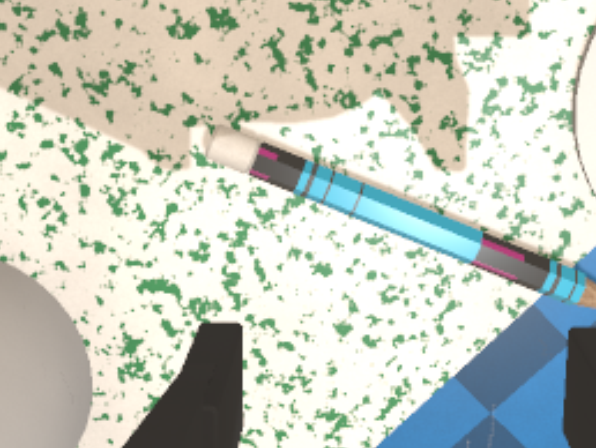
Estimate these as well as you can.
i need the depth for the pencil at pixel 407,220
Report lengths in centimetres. 25.5 cm
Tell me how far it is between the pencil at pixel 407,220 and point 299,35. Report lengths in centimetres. 5.3 cm
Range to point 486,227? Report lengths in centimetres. 26.4 cm
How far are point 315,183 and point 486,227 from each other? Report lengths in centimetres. 4.7 cm
